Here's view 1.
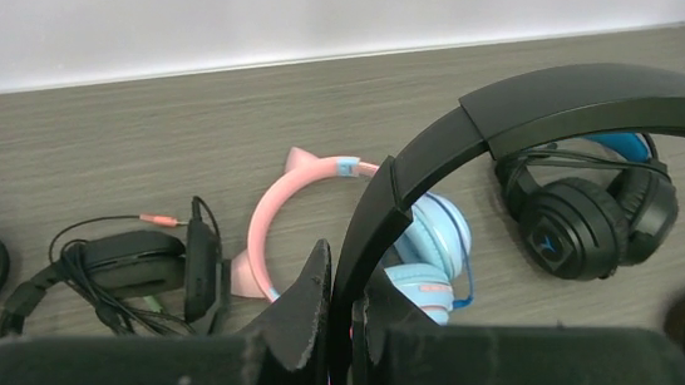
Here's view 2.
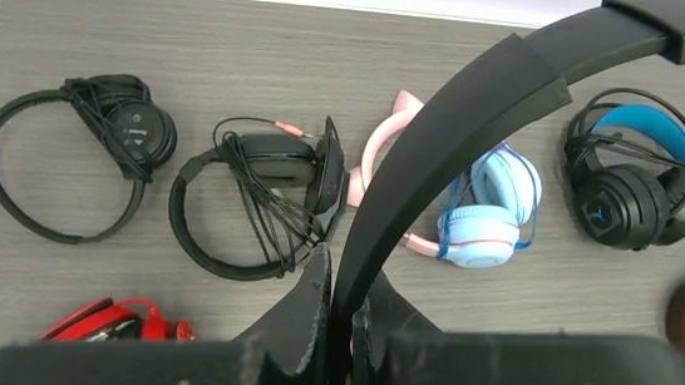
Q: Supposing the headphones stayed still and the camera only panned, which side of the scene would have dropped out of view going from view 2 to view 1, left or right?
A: right
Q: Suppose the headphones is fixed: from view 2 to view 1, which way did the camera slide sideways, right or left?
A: left
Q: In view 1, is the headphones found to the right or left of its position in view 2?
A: right
